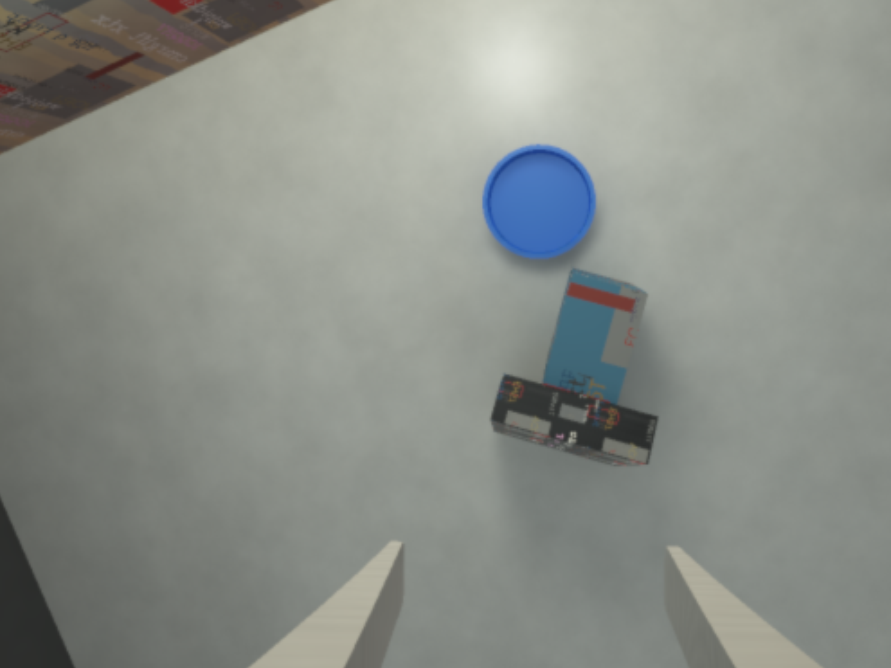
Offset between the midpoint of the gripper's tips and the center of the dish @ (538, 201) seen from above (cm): 12.1
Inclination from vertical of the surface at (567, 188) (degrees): 90
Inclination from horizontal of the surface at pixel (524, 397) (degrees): 20
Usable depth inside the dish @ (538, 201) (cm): 1.6
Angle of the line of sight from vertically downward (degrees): 13
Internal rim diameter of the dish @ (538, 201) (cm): 10.0
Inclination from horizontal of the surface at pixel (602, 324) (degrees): 0
